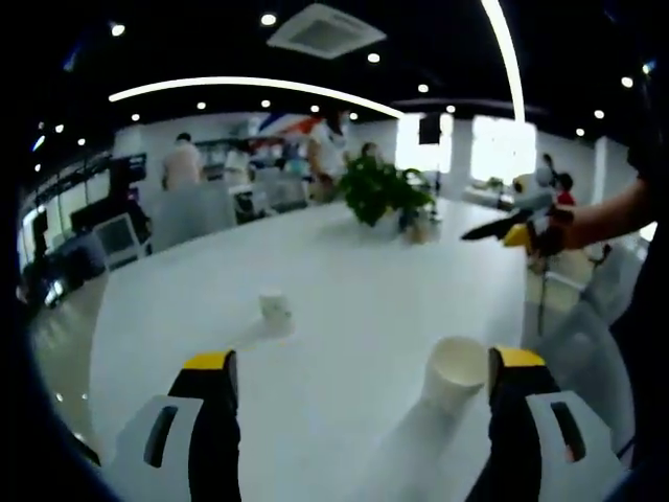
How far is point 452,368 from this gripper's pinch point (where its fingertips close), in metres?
0.135

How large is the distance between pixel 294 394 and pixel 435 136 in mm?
2220

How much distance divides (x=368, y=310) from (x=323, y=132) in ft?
4.638

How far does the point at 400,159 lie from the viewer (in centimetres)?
526.4

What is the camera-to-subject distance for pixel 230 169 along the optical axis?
11.824 feet

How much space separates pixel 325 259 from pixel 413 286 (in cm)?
27.8

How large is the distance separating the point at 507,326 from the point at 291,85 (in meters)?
4.190

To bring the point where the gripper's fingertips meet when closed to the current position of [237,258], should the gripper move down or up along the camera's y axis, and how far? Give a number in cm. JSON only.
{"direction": "up", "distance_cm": 4.5}

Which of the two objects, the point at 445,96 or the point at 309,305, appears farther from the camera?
the point at 445,96

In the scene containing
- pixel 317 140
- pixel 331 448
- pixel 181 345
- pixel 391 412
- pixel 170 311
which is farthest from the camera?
pixel 317 140

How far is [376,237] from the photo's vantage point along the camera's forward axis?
0.860 meters

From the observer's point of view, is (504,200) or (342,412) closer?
(342,412)

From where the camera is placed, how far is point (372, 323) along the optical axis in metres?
0.414

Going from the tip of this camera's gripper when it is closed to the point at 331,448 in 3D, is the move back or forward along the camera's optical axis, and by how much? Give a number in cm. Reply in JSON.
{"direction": "forward", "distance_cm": 6.8}

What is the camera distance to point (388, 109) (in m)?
4.503

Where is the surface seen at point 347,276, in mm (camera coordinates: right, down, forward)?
(-25, 51, 580)

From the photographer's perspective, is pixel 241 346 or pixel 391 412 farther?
pixel 241 346

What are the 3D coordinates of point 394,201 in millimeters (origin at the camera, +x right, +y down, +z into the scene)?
(134, -200, 777)

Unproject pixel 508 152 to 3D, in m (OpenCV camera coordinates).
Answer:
(3.351, -2.325, 3.696)

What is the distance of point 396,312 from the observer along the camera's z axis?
0.447 metres

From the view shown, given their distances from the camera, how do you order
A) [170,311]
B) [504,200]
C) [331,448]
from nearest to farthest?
[331,448] < [170,311] < [504,200]

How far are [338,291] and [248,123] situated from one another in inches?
210.77

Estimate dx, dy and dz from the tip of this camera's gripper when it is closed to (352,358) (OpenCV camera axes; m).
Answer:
(-0.005, 0.113, 0.211)

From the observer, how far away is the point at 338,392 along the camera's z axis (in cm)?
27.3

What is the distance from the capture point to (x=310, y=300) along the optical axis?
0.477 meters

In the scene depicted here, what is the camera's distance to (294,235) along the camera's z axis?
874mm

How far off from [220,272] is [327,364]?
462mm
